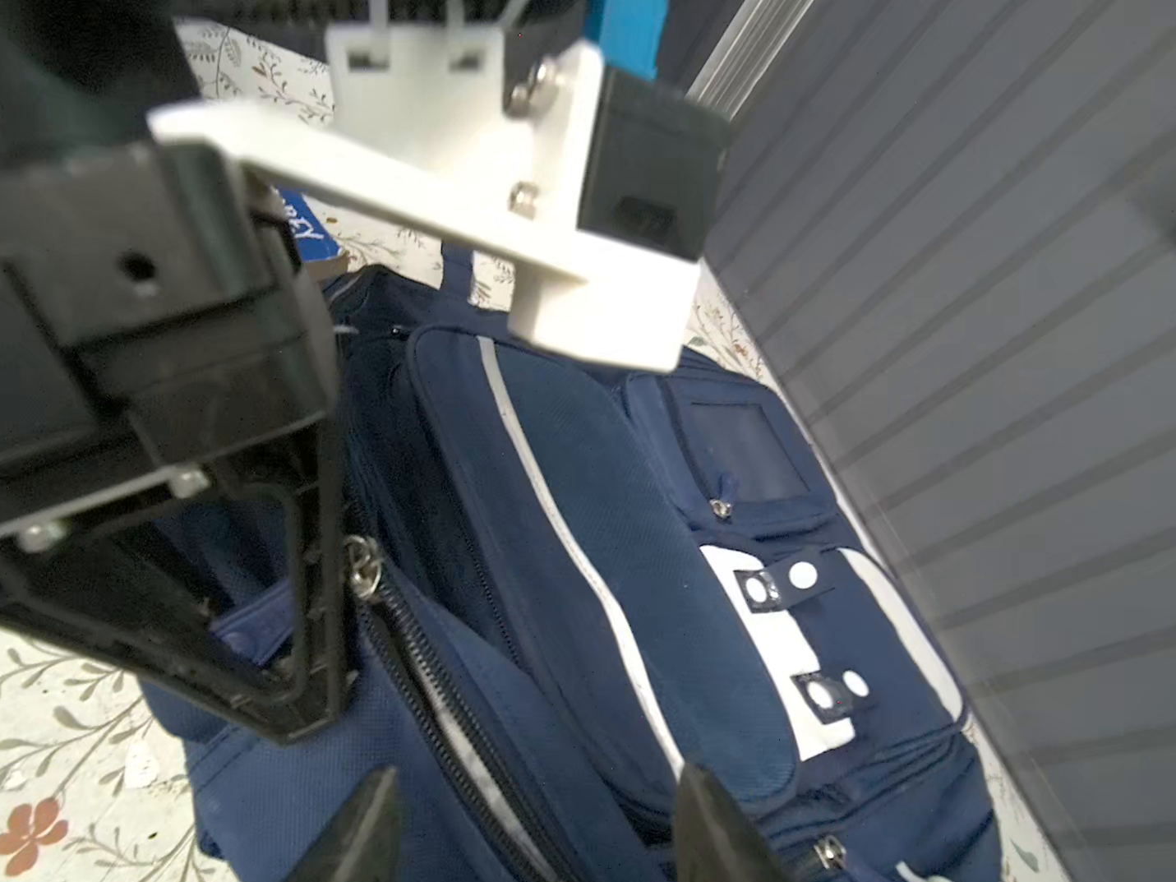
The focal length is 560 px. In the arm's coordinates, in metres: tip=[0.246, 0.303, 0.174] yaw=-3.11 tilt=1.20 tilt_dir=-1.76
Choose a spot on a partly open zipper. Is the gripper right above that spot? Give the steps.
Partly open zipper: pixel (466, 750)
Spot straight below the gripper: (431, 840)
Error right in the picture ≈ 0.001 m
Error up in the picture ≈ 0.016 m
Picture right, in the arm's axes = (cos(yaw), sin(yaw)) = (cos(-3.11), sin(-3.11)) = (-1.000, -0.032)
Picture up, in the arm's axes = (-sin(yaw), cos(yaw)) = (0.032, -1.000)
Move = error right × picture right + error up × picture up = 0.001 × (-1.000, -0.032) + 0.016 × (0.032, -1.000) = (0.000, -0.016) m
Goal = tip + move = (0.246, 0.303) + (0.000, -0.016) = (0.246, 0.287) m
Distance to move = √(0.000² + (-0.016)²) = 0.016 m
Lined up (within 0.02 m)? 0.016 < 0.02, so yes
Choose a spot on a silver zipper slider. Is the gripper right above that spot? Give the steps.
Silver zipper slider: pixel (363, 568)
Spot straight below the gripper: (431, 840)
Error right in the picture ≈ -0.034 m
Error up in the picture ≈ 0.043 m
Picture right, in the arm's axes = (cos(yaw), sin(yaw)) = (cos(-3.11), sin(-3.11)) = (-1.000, -0.032)
Picture up, in the arm's axes = (-sin(yaw), cos(yaw)) = (0.032, -1.000)
Move = error right × picture right + error up × picture up = -0.034 × (-1.000, -0.032) + 0.043 × (0.032, -1.000) = (0.035, -0.042) m
Goal = tip + move = (0.246, 0.303) + (0.035, -0.042) = (0.281, 0.261) m
Distance to move = √(0.035² + (-0.042)²) = 0.055 m
Lined up (within 0.02 m)? 0.055 ≥ 0.02, so no
